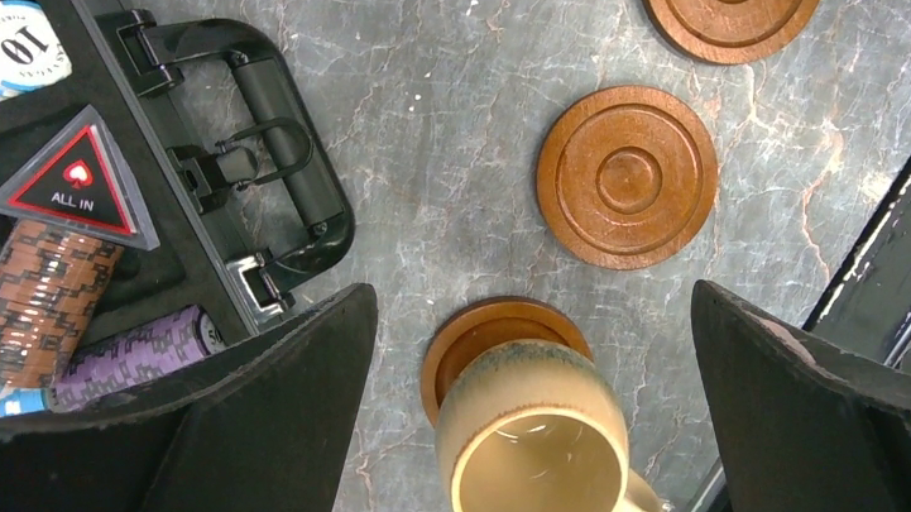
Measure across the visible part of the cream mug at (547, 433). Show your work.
Actual span ~ 9.6 cm
Edges: (436, 433), (627, 433)
Apparent span = 627 - 436 = 191 px
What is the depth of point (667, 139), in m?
0.322
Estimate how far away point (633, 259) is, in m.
0.333
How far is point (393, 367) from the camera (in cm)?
34.1
